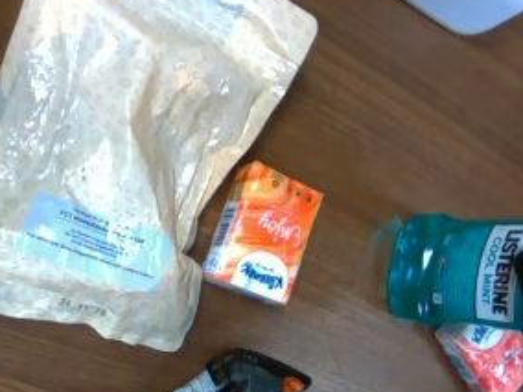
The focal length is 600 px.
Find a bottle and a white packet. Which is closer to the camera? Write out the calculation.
Bottle: at (452, 267), depth: about 37.4 cm
White packet: at (157, 50), depth: about 32.4 cm
Compare the depths: 32.4 < 37.4
Closer to the camera: white packet
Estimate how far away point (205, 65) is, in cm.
33.5
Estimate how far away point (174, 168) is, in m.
0.337
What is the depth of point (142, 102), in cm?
32.0
